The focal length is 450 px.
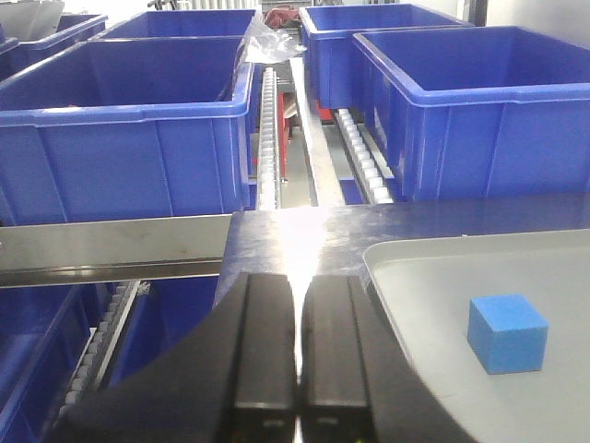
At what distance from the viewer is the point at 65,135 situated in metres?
0.536

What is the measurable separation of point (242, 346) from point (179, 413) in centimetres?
2.4

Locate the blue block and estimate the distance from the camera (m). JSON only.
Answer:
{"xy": [506, 332], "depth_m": 0.260}

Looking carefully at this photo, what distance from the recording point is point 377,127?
78.6 cm

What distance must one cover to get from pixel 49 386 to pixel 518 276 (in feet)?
3.254

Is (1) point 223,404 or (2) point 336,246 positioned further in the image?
(2) point 336,246

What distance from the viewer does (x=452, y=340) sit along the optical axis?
13.10 inches

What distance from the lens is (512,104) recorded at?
53.2 centimetres

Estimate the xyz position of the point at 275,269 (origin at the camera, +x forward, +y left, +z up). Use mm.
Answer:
(442, 9, -66)

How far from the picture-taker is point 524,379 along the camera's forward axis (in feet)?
0.976

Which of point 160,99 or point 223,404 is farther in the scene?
point 160,99

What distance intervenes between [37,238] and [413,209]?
1.600 ft

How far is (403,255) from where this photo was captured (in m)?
0.439

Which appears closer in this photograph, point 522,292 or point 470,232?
point 522,292

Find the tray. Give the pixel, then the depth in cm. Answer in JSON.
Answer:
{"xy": [416, 277], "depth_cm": 41.0}

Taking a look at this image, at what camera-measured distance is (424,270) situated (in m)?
0.419

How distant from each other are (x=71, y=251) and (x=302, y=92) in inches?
24.26

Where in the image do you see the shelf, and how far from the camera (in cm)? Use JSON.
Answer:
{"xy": [112, 247], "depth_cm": 62.0}

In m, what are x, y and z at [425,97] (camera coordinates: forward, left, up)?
(0.519, -0.160, 0.118)

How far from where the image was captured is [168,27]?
1216mm
